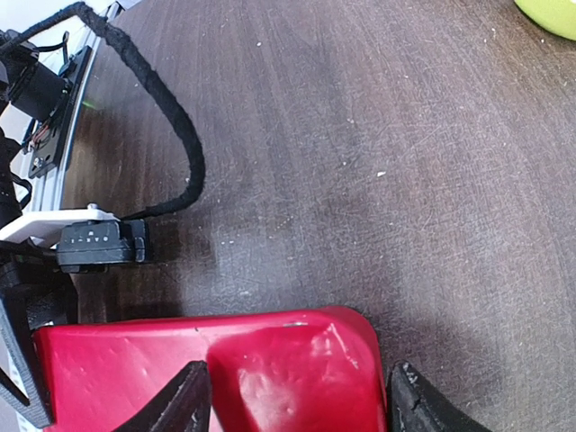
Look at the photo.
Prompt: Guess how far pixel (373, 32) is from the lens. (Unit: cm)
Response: 19.0

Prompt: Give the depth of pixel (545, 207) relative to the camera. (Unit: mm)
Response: 127

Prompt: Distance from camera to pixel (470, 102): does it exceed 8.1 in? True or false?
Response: false

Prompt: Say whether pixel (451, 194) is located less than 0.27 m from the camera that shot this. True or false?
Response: true

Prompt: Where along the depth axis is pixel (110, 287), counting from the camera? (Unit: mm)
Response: 200

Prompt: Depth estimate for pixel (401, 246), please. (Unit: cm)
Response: 14.8

